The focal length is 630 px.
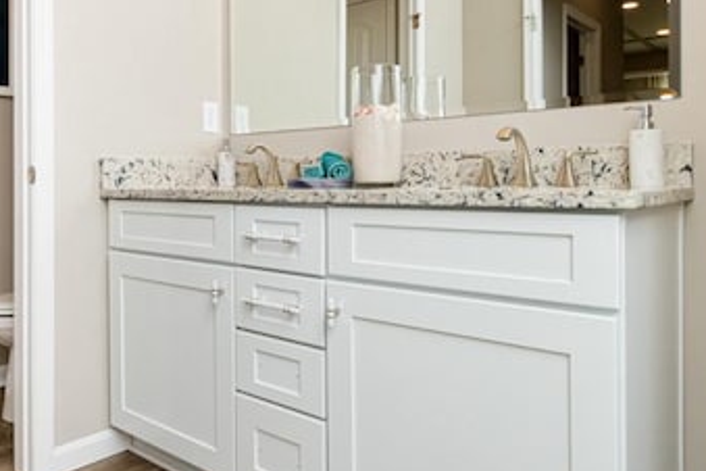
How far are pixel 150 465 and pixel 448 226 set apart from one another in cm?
138

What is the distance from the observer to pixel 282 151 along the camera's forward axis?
225 cm

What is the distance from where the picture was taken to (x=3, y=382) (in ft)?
8.92

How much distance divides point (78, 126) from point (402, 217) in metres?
1.20

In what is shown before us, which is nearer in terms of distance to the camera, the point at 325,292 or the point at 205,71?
the point at 325,292

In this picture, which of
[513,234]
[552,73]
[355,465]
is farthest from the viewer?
[552,73]

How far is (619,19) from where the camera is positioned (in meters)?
1.58

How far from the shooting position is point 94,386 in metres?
2.00

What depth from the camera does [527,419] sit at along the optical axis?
119cm

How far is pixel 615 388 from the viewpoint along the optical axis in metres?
1.10

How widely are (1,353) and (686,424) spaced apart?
2639 millimetres

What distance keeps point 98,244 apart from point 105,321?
0.85 feet

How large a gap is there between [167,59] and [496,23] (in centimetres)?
114

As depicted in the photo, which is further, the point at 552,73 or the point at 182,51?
the point at 182,51

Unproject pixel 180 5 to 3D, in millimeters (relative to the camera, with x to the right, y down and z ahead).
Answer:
(-642, -850, 2212)

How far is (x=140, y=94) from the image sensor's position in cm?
209

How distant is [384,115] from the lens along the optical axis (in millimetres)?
1826

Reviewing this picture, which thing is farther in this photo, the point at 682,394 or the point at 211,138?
the point at 211,138

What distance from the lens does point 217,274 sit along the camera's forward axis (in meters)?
1.69

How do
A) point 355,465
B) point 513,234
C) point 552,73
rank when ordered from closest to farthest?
point 513,234
point 355,465
point 552,73

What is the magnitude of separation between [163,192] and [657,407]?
1.34 meters

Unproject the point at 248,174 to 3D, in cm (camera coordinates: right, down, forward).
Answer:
(-40, -23, 231)

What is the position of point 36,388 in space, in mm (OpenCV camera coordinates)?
(-973, 468, 1837)
